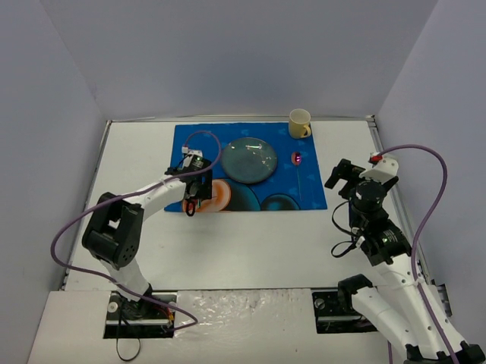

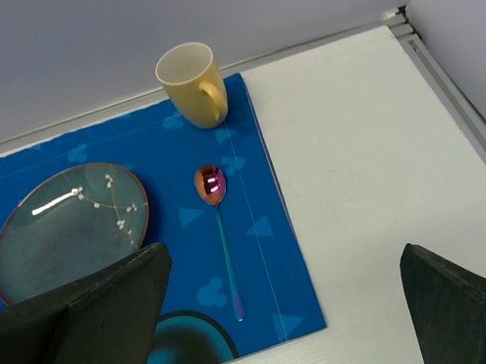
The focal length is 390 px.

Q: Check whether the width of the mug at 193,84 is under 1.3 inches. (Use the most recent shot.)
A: no
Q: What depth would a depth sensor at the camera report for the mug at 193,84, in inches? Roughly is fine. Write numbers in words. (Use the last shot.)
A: nineteen inches
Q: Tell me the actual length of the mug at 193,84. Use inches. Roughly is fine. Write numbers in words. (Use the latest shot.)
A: five inches
